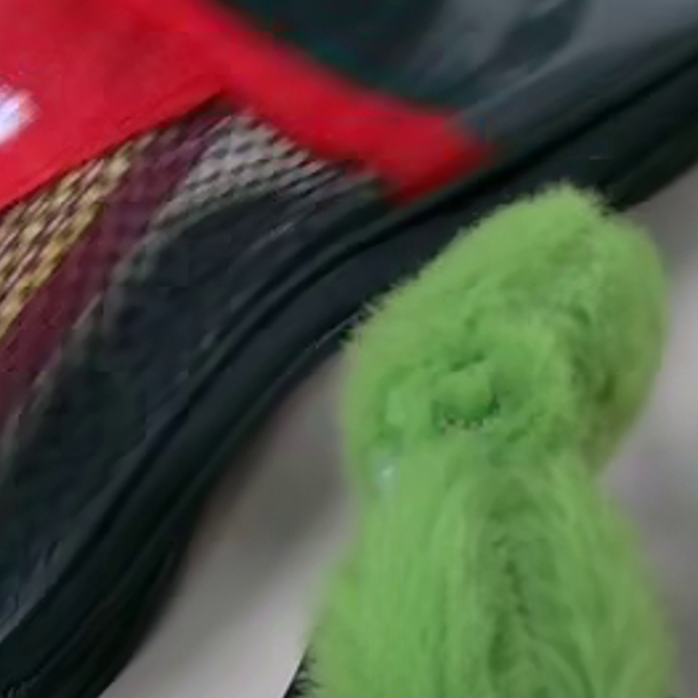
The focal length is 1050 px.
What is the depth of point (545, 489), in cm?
6.3
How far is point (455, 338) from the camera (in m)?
0.07
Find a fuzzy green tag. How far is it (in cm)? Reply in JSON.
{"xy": [502, 632], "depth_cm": 5.9}
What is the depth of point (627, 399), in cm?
7.9
